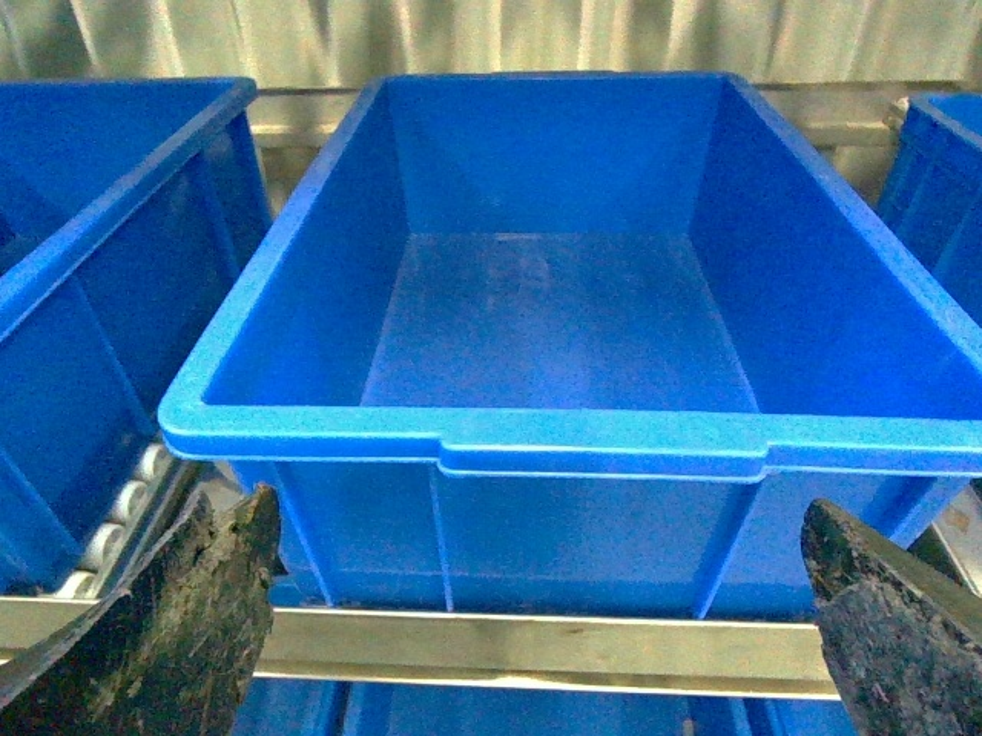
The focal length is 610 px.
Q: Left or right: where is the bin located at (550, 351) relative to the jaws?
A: right
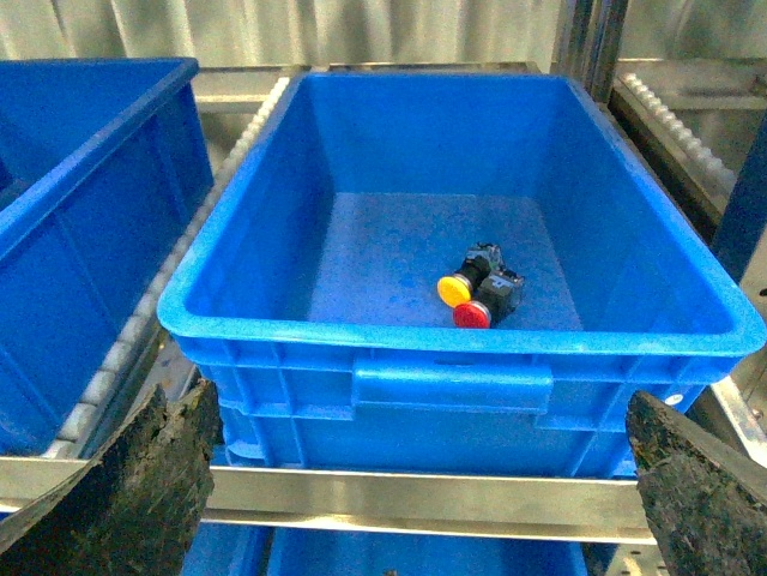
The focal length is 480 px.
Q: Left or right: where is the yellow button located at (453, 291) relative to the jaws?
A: right
